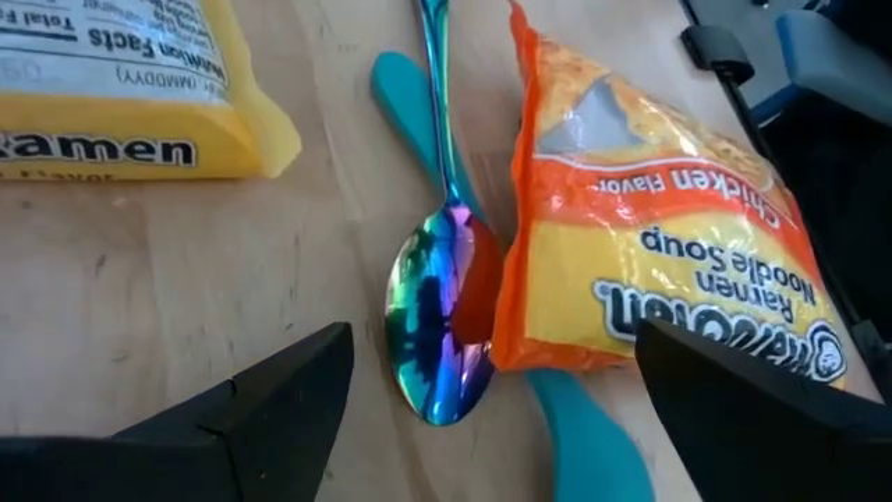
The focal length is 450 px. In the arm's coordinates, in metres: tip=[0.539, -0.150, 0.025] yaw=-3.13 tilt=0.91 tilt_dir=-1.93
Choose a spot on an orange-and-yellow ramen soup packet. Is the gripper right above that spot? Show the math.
Orange-and-yellow ramen soup packet: pixel (655, 251)
Spot straight below the gripper: (491, 334)
Error right in the picture ~ 0.044 m
Error up in the picture ~ 0.025 m
Picture right, in the arm's axes = (cos(yaw), sin(yaw)) = (cos(-3.13), sin(-3.13)) = (-1.000, -0.012)
Picture up, in the arm's axes = (-sin(yaw), cos(yaw)) = (0.012, -1.000)
Move = error right * picture right + error up * picture up = 0.044 * (-1.000, -0.012) + 0.025 * (0.012, -1.000) = (-0.044, -0.026) m
Target = tip + move = (0.539, -0.150) + (-0.044, -0.026) = (0.495, -0.176) m
Distance to move = sqrt((-0.044)**2 + (-0.026)**2) = 0.051 m
Lined up (within 0.02 m)? 0.051 >= 0.02, so no
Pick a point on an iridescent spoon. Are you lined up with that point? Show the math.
Iridescent spoon: pixel (439, 328)
Spot straight below the gripper: (491, 334)
Error right in the picture ~ -0.010 m
Error up in the picture ~ 0.002 m
Picture right, in the arm's axes = (cos(yaw), sin(yaw)) = (cos(-3.13), sin(-3.13)) = (-1.000, -0.012)
Picture up, in the arm's axes = (-sin(yaw), cos(yaw)) = (0.012, -1.000)
Move = error right * picture right + error up * picture up = -0.010 * (-1.000, -0.012) + 0.002 * (0.012, -1.000) = (0.010, -0.002) m
Target = tip + move = (0.539, -0.150) + (0.010, -0.002) = (0.549, -0.152) m
Distance to move = sqrt(0.010**2 + (-0.002)**2) = 0.010 m
Lined up (within 0.02 m)? 0.010 < 0.02, so yes
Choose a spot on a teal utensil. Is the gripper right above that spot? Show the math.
Teal utensil: pixel (411, 103)
Spot straight below the gripper: (491, 334)
Error right in the picture ~ -0.021 m
Error up in the picture ~ 0.074 m
Picture right, in the arm's axes = (cos(yaw), sin(yaw)) = (cos(-3.13), sin(-3.13)) = (-1.000, -0.012)
Picture up, in the arm's axes = (-sin(yaw), cos(yaw)) = (0.012, -1.000)
Move = error right * picture right + error up * picture up = -0.021 * (-1.000, -0.012) + 0.074 * (0.012, -1.000) = (0.022, -0.074) m
Target = tip + move = (0.539, -0.150) + (0.022, -0.074) = (0.561, -0.224) m
Distance to move = sqrt(0.022**2 + (-0.074)**2) = 0.077 m
Lined up (within 0.02 m)? 0.077 >= 0.02, so no
